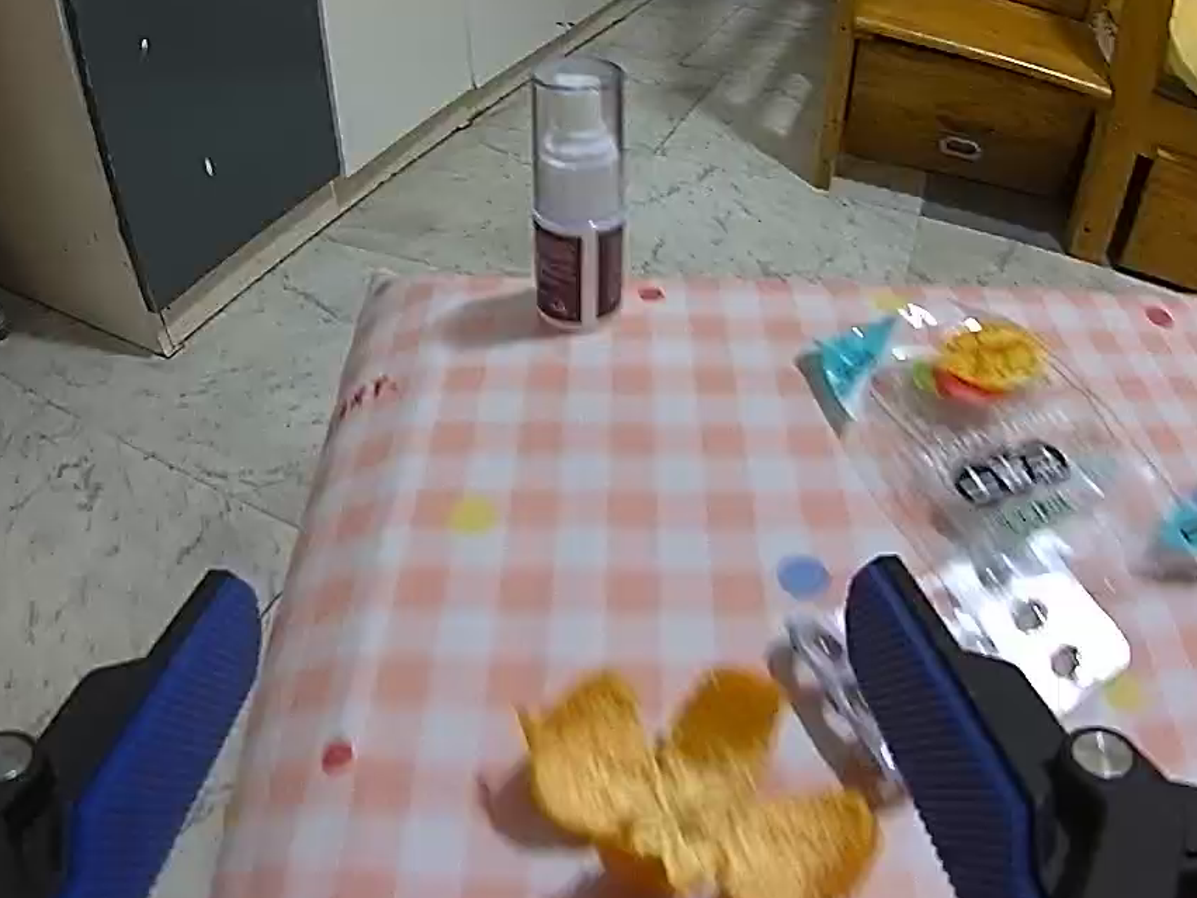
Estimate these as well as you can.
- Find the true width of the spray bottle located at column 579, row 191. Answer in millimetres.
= 32
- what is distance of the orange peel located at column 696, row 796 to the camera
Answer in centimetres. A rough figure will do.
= 18
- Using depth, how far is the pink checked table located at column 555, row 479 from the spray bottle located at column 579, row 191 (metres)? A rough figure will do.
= 0.10
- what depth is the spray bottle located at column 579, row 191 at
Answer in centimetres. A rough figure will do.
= 29
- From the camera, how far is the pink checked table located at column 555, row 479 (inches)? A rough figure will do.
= 10
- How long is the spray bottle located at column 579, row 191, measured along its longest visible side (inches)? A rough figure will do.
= 4
